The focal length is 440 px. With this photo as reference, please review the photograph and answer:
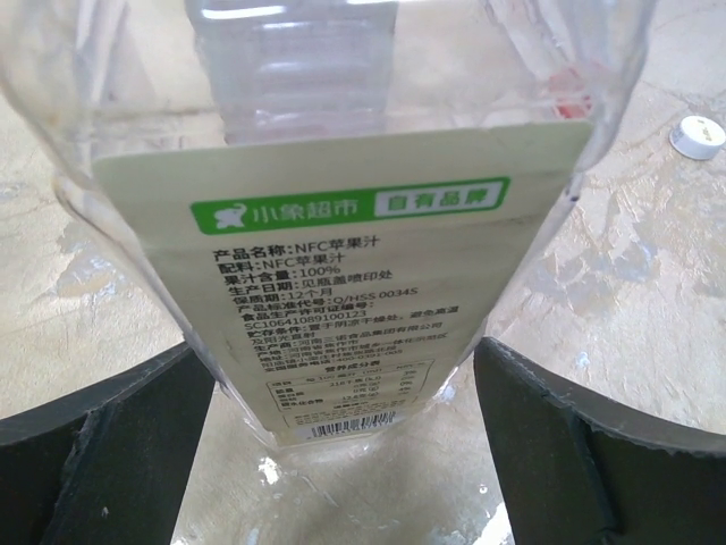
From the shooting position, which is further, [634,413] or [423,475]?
[423,475]

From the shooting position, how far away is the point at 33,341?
7.63 inches

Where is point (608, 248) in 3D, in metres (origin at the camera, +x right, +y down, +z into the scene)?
(0.133, -0.016, 0.245)

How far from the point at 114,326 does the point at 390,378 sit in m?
0.145

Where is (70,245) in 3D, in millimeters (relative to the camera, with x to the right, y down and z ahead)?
(-151, -15, 221)

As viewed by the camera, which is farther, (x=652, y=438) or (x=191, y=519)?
(x=191, y=519)

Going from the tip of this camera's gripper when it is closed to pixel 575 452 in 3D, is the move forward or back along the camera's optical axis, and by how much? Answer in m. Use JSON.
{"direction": "back", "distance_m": 0.069}

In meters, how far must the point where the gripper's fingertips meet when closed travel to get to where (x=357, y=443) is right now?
0.055

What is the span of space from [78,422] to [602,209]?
0.271m

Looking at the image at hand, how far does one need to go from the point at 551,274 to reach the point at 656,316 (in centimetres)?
5.5

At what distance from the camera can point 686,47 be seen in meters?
0.361

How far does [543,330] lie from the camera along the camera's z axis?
0.215m

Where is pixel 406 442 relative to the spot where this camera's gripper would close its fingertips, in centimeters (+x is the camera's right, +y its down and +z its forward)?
(2.3, 4.4, 3.5)

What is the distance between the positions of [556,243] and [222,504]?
0.673 feet

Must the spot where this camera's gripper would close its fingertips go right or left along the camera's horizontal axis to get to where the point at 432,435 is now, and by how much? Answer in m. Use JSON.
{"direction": "right", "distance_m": 0.034}

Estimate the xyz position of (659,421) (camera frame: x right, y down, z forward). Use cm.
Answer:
(5.4, 2.7, 8.2)

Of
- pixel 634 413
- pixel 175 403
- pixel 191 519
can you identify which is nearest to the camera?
pixel 634 413

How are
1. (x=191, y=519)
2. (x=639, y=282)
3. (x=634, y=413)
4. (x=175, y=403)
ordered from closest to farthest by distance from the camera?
1. (x=634, y=413)
2. (x=175, y=403)
3. (x=191, y=519)
4. (x=639, y=282)

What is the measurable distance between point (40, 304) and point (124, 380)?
141 mm

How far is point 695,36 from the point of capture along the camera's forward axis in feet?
1.218

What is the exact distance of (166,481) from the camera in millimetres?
110

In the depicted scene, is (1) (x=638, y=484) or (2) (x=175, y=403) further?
(2) (x=175, y=403)

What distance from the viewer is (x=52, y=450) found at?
7.1cm

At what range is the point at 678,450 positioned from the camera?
6.1 cm

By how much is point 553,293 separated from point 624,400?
0.193 ft

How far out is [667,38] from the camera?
36.7cm

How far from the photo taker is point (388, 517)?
168mm
